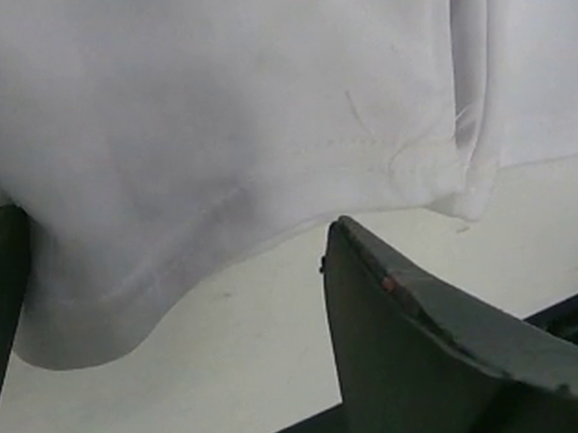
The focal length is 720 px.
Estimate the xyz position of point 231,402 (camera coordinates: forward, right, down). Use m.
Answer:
(0.219, -0.018, 0.055)

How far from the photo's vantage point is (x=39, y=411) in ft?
0.567

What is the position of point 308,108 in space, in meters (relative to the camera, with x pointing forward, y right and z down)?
(0.185, 0.005, -0.028)

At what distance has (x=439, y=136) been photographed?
0.741 feet

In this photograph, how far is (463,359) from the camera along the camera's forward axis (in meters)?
0.080

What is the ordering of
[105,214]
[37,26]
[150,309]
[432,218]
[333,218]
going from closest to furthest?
[37,26] → [105,214] → [150,309] → [333,218] → [432,218]

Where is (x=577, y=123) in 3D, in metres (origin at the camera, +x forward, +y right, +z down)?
(0.277, 0.105, -0.035)

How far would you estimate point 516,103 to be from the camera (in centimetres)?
24.7

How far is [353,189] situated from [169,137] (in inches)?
2.64

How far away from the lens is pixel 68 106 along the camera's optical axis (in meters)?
0.142

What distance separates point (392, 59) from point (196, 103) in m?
0.063

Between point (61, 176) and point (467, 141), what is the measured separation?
0.450ft

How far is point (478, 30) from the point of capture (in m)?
0.216

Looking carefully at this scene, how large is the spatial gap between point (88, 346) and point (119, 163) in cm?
4.6

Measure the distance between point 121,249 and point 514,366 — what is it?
0.348 ft

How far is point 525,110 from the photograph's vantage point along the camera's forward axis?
25.2cm

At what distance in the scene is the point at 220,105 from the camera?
0.167m

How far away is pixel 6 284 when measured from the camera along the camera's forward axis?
0.134 metres

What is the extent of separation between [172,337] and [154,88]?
71mm

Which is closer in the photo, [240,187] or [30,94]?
[30,94]

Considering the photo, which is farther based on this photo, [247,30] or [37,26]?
[247,30]

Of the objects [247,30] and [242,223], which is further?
[242,223]

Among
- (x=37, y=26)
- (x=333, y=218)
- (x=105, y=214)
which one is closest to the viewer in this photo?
(x=37, y=26)
